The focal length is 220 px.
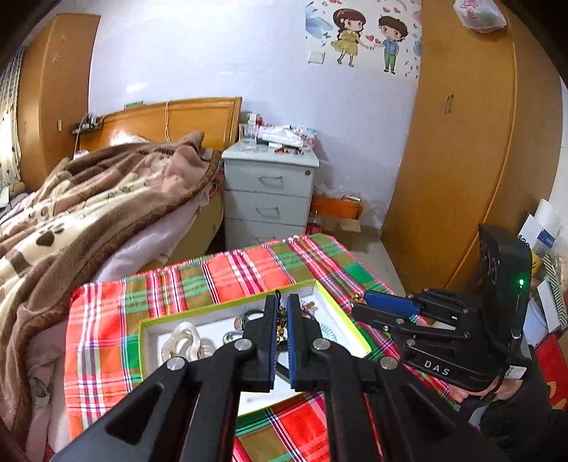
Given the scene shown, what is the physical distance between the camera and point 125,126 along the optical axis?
3.553 feet

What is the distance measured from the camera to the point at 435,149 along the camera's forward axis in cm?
80.9

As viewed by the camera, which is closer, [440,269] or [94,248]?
[94,248]

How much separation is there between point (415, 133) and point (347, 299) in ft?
3.903

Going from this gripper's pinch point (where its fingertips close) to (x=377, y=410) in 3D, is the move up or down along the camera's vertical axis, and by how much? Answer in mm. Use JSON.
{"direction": "down", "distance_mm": 20}

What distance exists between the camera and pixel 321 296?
0.340 m

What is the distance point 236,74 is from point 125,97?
0.904 metres

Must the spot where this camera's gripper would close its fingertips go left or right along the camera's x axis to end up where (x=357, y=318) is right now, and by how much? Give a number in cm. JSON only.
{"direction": "right", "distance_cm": 7.1}

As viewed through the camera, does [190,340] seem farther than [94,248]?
No

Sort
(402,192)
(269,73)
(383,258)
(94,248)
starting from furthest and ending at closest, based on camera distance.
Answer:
(383,258)
(402,192)
(269,73)
(94,248)

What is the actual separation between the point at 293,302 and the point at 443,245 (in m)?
0.975

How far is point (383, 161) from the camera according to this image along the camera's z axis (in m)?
1.227

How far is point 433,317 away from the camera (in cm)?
16.5

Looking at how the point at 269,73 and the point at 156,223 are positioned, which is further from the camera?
the point at 269,73

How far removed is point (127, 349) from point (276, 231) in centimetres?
85.3

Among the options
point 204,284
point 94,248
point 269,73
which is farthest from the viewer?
point 269,73

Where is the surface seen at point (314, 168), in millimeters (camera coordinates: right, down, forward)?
(137, -310, 854)

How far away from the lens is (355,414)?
44 millimetres

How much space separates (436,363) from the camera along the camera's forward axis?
0.102 m

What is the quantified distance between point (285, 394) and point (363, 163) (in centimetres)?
135.0

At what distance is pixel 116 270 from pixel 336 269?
488 millimetres

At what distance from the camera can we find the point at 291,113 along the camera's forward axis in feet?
3.719

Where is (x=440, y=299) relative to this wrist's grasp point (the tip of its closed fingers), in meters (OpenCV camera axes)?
(0.162, 0.021, 0.043)

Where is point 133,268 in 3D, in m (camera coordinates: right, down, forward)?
(-0.363, 0.060, 0.448)

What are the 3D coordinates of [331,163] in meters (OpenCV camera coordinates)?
(0.314, -0.508, 1.277)

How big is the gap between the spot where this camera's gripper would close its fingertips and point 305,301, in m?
0.230

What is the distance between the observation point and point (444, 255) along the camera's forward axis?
762mm
